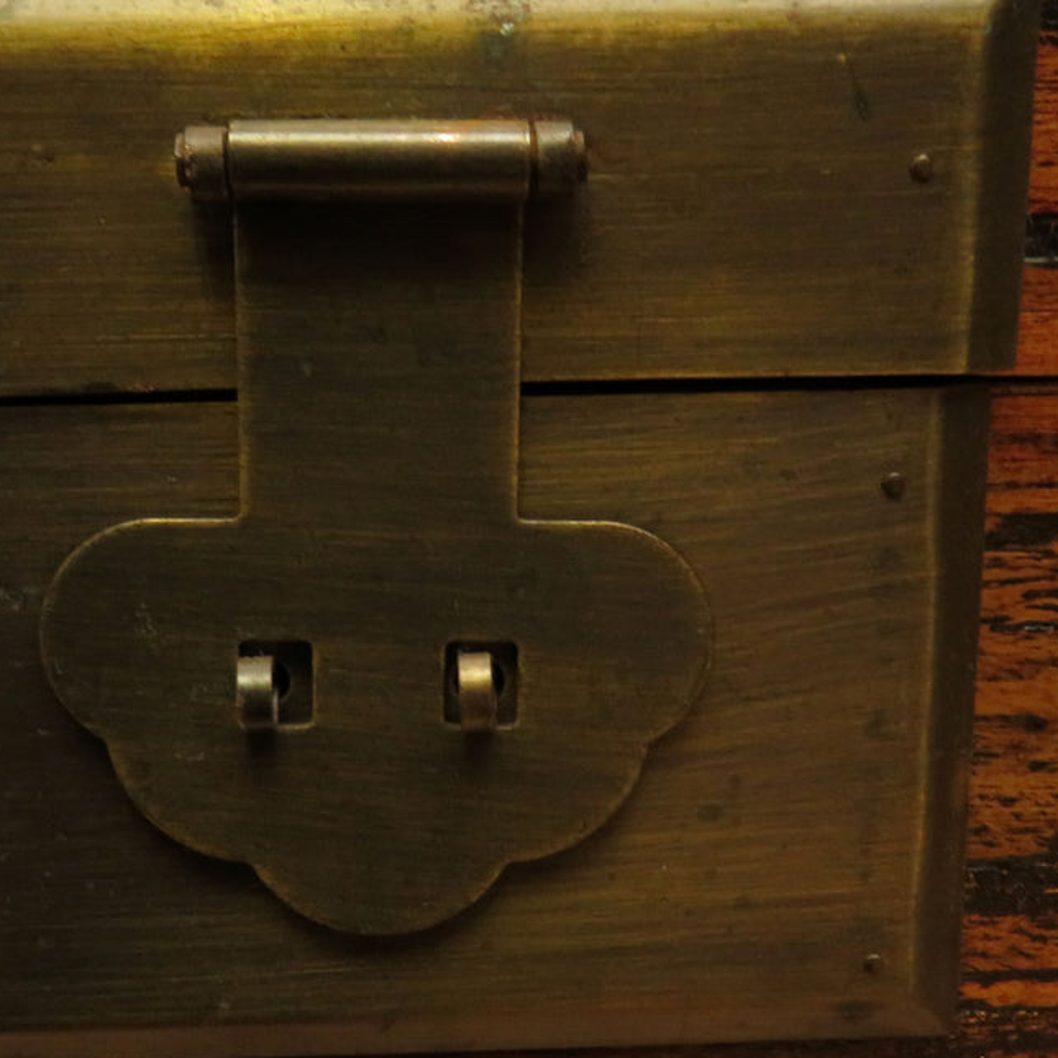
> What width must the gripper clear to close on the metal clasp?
That'd be about 5.4 centimeters.
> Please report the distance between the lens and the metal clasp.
Somewhere near 15.7 centimeters.
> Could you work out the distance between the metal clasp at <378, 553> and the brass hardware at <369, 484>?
It comes to 0.6 centimeters.
